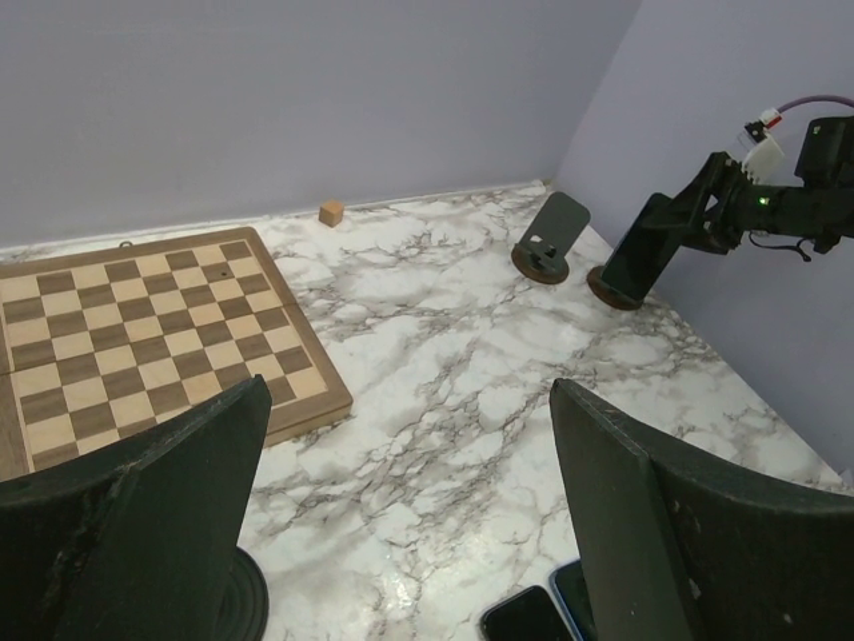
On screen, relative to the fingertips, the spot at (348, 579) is lower.
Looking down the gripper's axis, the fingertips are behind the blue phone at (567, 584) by 4.4 cm.
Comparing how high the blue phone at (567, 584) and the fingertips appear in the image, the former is lower.
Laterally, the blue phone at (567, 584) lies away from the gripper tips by 13.3 cm right.
